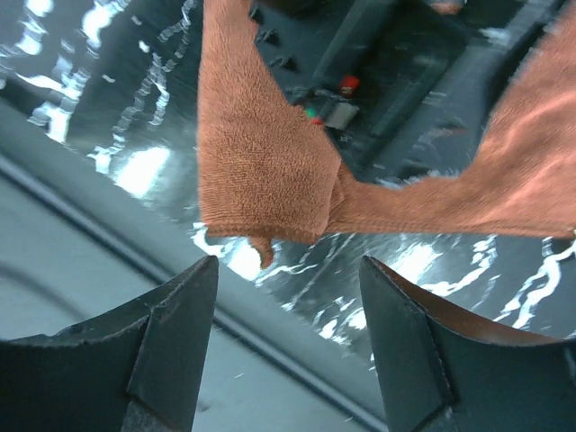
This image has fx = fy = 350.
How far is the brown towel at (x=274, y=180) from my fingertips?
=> approximately 4.1 centimetres
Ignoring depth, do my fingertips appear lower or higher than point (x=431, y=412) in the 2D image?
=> higher
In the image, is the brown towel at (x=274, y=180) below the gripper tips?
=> no
